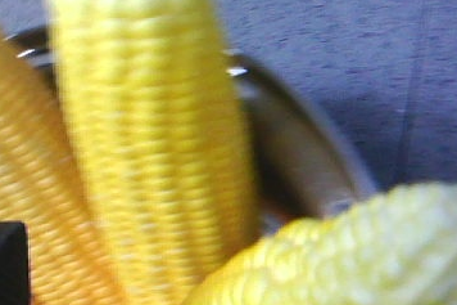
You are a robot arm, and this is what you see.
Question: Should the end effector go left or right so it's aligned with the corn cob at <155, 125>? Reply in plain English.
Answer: I'm going with left.

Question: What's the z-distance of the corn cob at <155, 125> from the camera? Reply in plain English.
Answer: I'd estimate 15.1 cm.

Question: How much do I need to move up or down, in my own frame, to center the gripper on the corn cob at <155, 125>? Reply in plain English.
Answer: Just 1.4 cm up.

